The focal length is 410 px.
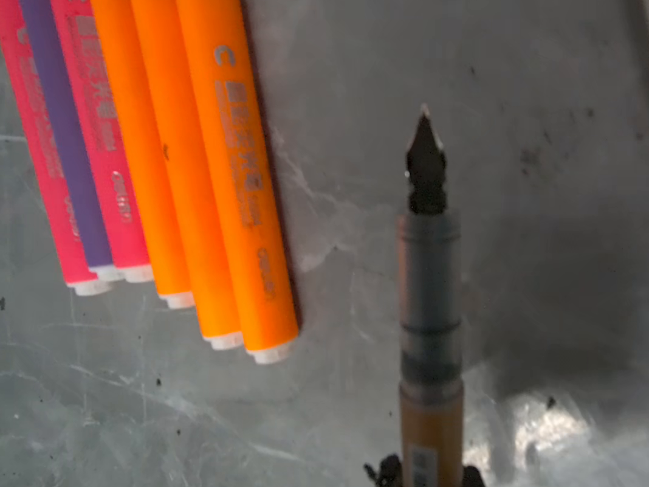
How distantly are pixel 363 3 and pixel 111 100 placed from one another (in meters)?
0.08

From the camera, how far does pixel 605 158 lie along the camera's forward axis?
0.08 meters

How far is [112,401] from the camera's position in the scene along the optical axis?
212 mm

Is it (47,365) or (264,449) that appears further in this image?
(47,365)

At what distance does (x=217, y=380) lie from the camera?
0.17 m

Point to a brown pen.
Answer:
(429, 295)

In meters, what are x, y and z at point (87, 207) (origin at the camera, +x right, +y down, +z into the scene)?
(-0.076, -0.011, 0.161)

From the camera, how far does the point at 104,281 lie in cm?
17.6

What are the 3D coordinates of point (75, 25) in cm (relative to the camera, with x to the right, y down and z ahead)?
(-7.0, -5.9, 14.4)

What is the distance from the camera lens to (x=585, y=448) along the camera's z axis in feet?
0.31

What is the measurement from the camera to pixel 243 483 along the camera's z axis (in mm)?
174

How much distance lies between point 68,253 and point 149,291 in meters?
0.03

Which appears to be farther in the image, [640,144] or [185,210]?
[185,210]

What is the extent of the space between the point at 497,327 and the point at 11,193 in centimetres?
21.4

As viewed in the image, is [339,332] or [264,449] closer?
[339,332]

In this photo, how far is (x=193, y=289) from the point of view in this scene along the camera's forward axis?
0.464ft

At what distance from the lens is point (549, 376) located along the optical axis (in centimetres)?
9.6

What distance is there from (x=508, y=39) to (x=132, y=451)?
0.22 m
